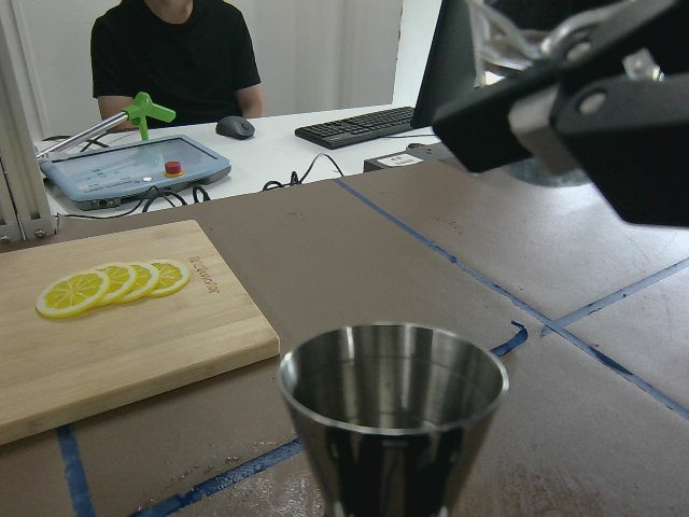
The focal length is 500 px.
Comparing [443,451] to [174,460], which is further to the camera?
[174,460]

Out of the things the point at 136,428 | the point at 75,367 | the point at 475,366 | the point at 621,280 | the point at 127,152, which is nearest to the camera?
the point at 475,366

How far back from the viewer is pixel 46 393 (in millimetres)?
337

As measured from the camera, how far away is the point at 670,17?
101 mm

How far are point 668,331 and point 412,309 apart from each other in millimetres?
239

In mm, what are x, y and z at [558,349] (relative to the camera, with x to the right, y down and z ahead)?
(185, 77, 434)

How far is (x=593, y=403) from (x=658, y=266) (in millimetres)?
276

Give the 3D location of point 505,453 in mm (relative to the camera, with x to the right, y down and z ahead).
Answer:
(108, 129, 336)

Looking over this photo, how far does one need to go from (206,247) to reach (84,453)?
24.4cm

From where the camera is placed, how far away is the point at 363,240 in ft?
1.922

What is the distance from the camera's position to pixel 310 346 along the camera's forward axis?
0.426 feet

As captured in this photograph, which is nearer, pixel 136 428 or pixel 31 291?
pixel 136 428

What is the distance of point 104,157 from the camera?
97.1 cm

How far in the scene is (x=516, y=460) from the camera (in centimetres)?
33.2

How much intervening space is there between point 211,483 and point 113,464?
0.210 ft

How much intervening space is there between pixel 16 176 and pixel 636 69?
55.4 centimetres

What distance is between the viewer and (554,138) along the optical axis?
0.110m

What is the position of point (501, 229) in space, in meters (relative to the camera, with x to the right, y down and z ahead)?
(0.197, -0.040, 0.632)

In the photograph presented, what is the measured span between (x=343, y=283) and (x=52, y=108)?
2.190 meters

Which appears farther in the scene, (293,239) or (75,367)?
(293,239)

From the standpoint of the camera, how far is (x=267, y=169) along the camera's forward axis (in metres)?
1.047

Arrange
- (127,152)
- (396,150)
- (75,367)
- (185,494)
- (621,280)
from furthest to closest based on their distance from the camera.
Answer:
(396,150)
(127,152)
(621,280)
(75,367)
(185,494)

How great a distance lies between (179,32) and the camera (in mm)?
1418
